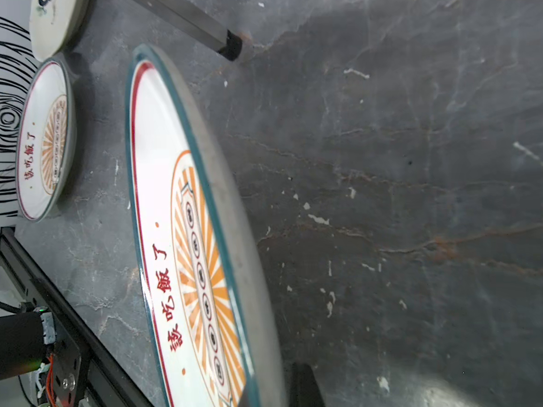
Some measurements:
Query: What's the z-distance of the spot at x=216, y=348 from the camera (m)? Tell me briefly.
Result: Looking through the camera, the spot at x=216, y=348 is about 0.146m away.
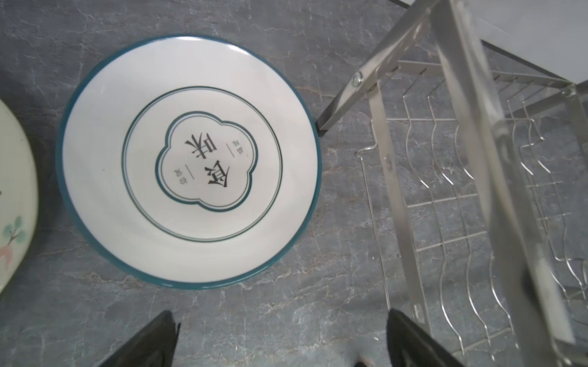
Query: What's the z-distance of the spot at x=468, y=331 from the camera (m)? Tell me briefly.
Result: Looking through the camera, the spot at x=468, y=331 is about 0.266m away.
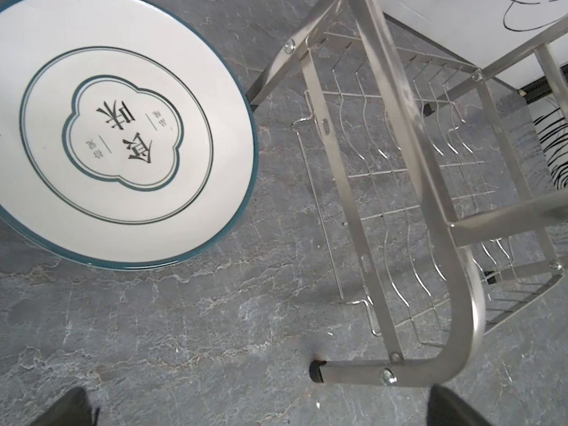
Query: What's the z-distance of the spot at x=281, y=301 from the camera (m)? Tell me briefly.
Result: Looking through the camera, the spot at x=281, y=301 is about 0.300m away.
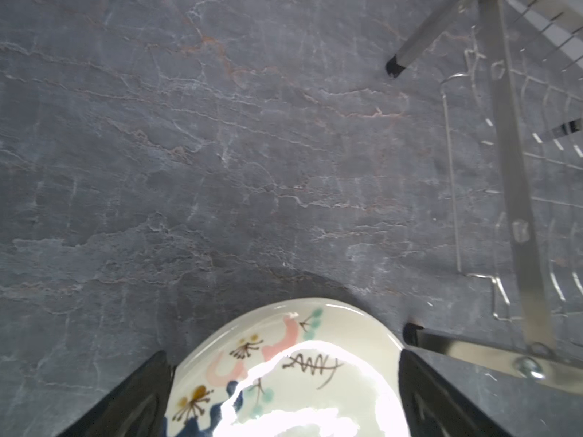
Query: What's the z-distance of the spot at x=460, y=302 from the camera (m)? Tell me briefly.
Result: Looking through the camera, the spot at x=460, y=302 is about 0.225m away.
